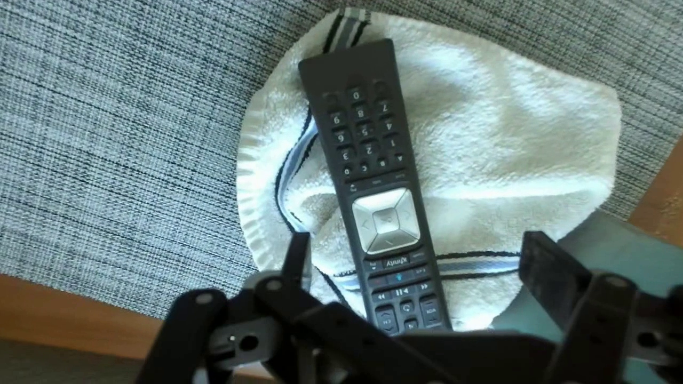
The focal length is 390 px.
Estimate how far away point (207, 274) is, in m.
0.265
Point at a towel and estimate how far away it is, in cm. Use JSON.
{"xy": [515, 126], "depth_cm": 22.1}
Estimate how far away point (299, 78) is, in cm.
21.4
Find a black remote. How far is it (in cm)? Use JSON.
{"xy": [349, 76], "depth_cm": 20.1}
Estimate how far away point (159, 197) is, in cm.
24.7
